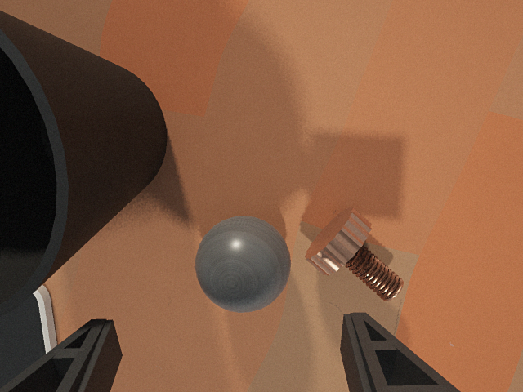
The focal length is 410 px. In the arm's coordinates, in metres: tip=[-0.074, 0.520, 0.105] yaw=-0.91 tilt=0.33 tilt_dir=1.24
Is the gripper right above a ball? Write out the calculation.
Ball: at (243, 264)
Spot straight below the gripper: (251, 287)
Offset right in the image ≈ -0.003 m
Offset up in the image ≈ 0.009 m
Image right, in the arm's axes = (cos(yaw), sin(yaw)) = (cos(-0.91), sin(-0.91)) = (0.614, -0.790)
Image up, in the arm's axes = (-sin(yaw), cos(yaw)) = (0.790, 0.614)
Move = offset right * image right + offset up * image up = -0.003 * (0.614, -0.790) + 0.009 * (0.790, 0.614) = (0.005, 0.008) m
New position = tip + move = (-0.074, 0.520) + (0.005, 0.008) = (-0.069, 0.528) m
Distance to move = sqrt(0.005^2 + 0.008^2) = 0.009 m
Lined up (within 0.02 m)? 0.009 < 0.02, so yes
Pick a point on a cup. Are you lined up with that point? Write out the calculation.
Cup: at (87, 144)
Spot straight below the gripper: (251, 287)
Offset right in the image ≈ -0.034 m
Offset up in the image ≈ 0.058 m
Image right, in the arm's axes = (cos(yaw), sin(yaw)) = (cos(-0.91), sin(-0.91)) = (0.614, -0.790)
Image up, in the arm's axes = (-sin(yaw), cos(yaw)) = (0.790, 0.614)
Move = offset right * image right + offset up * image up = -0.034 * (0.614, -0.790) + 0.058 * (0.790, 0.614) = (0.025, 0.062) m
New position = tip + move = (-0.074, 0.520) + (0.025, 0.062) = (-0.049, 0.582) m
Distance to move = sqrt(0.025^2 + 0.062^2) = 0.067 m
Lined up (within 0.02 m)? 0.067 >= 0.02, so no
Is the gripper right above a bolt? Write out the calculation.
Bolt: at (345, 246)
Spot straight below the gripper: (251, 287)
Offset right in the image ≈ 0.034 m
Offset up in the image ≈ 0.014 m
Image right, in the arm's axes = (cos(yaw), sin(yaw)) = (cos(-0.91), sin(-0.91)) = (0.614, -0.790)
Image up, in the arm's axes = (-sin(yaw), cos(yaw)) = (0.790, 0.614)
Move = offset right * image right + offset up * image up = 0.034 * (0.614, -0.790) + 0.014 * (0.790, 0.614) = (0.032, -0.018) m
New position = tip + move = (-0.074, 0.520) + (0.032, -0.018) = (-0.042, 0.502) m
Distance to move = sqrt(0.032^2 + (-0.018)^2) = 0.037 m
Lined up (within 0.02 m)? 0.037 >= 0.02, so no
